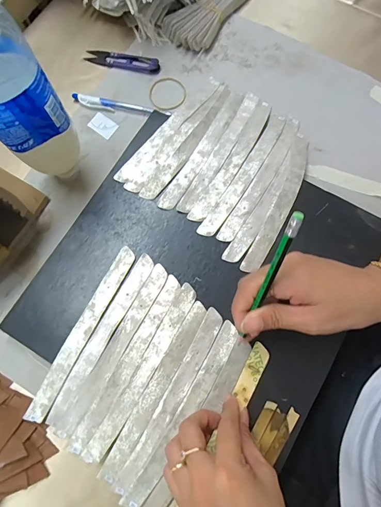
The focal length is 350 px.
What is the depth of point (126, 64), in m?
0.448
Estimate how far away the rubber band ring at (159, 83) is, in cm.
44.0
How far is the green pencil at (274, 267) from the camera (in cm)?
26.5
